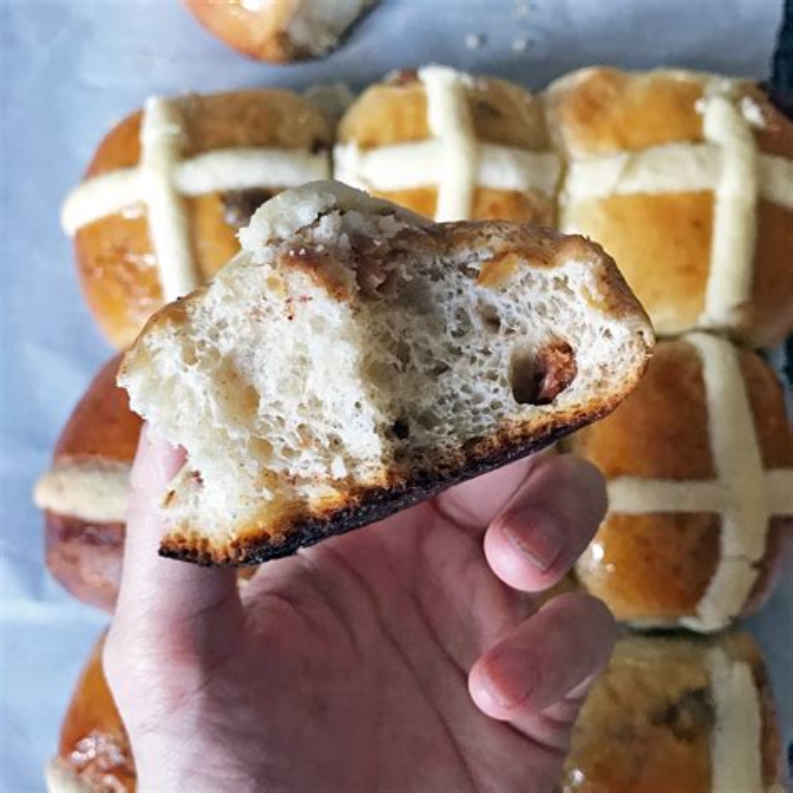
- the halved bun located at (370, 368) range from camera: 27.8 cm
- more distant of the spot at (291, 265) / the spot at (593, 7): the spot at (593, 7)
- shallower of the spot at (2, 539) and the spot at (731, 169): the spot at (731, 169)
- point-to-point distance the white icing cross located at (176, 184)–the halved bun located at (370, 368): 16.2 cm
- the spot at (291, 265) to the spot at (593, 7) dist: 21.2 cm
